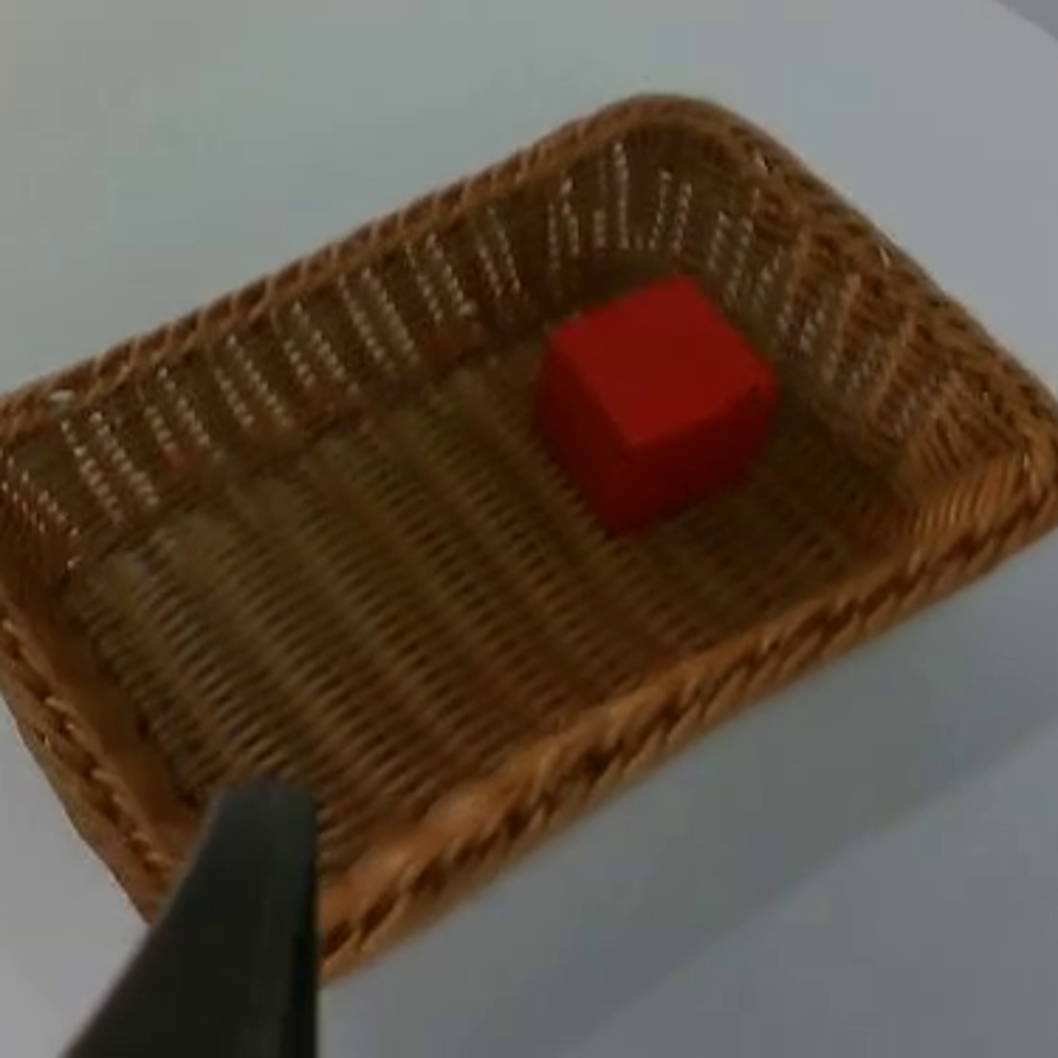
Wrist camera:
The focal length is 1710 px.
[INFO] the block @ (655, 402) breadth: 7.0cm.
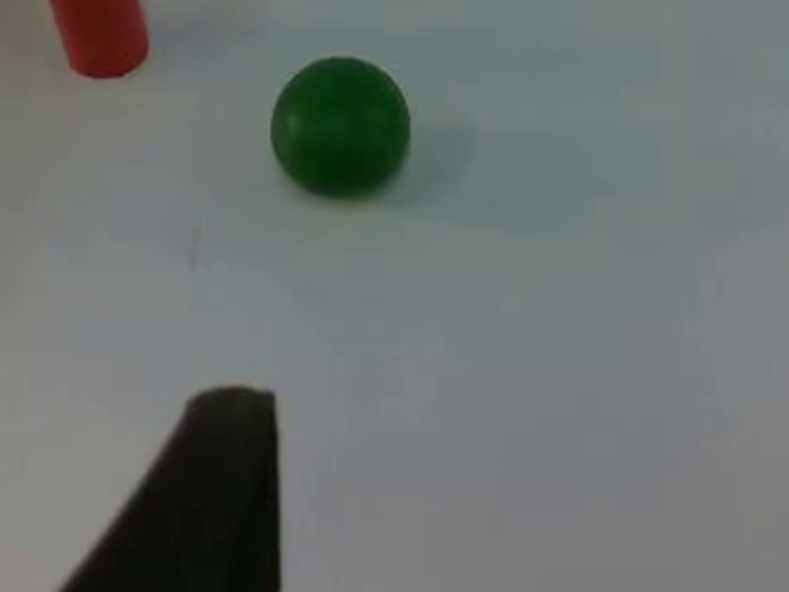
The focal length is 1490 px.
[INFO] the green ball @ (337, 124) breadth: 4.3cm.
